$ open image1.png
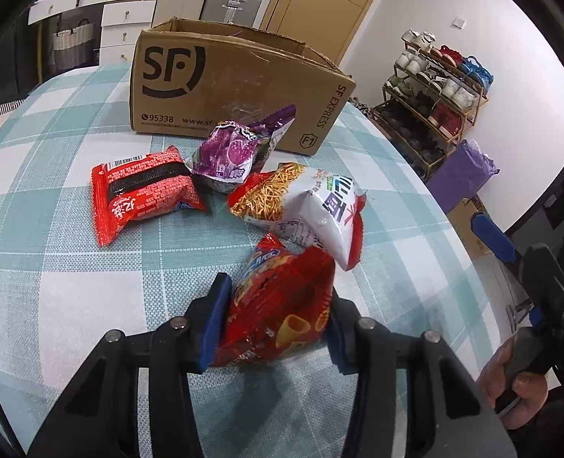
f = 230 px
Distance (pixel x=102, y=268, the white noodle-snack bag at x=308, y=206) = 13 centimeters
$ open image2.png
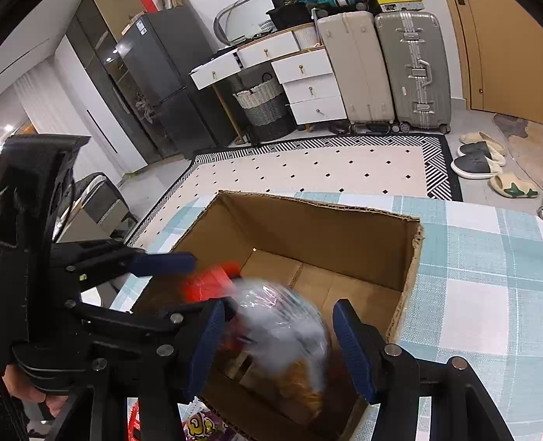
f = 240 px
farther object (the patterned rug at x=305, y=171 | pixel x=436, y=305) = the patterned rug at x=305, y=171
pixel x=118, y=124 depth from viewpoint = 229 centimeters
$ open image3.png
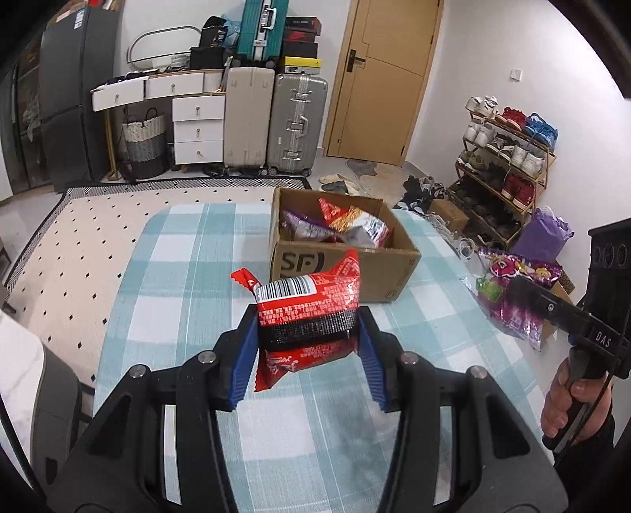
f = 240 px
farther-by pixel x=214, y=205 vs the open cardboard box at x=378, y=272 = 19 centimeters
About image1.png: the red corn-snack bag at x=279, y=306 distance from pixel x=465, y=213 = 135 centimeters
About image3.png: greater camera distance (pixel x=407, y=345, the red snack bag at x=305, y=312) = pixel x=407, y=345
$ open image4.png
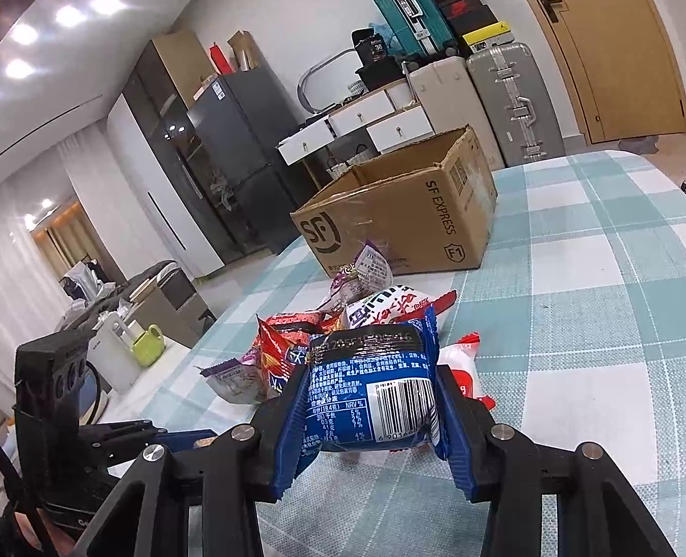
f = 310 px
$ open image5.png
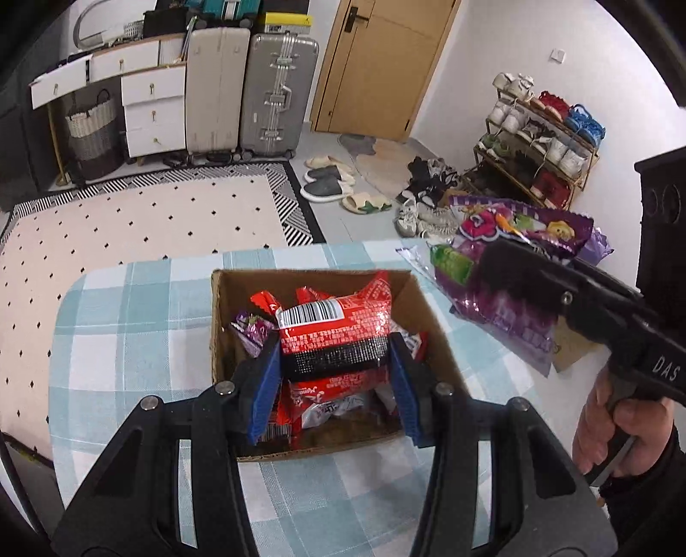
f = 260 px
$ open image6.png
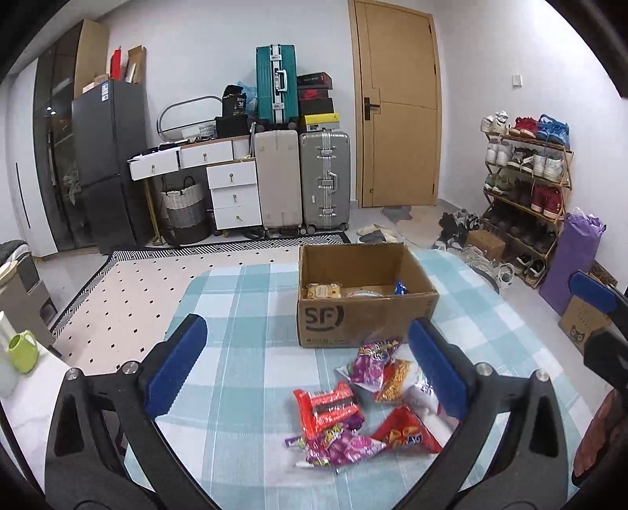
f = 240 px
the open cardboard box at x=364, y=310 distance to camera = 31 centimeters
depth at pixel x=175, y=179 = 184 centimeters
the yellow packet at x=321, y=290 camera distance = 43 centimeters
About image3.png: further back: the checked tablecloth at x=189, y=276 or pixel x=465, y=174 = pixel x=465, y=174
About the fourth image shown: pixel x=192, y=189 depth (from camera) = 267 centimeters
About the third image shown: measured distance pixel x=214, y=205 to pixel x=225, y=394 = 50 centimeters
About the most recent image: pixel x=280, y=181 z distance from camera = 161 centimeters
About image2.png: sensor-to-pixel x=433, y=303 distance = 17 centimeters
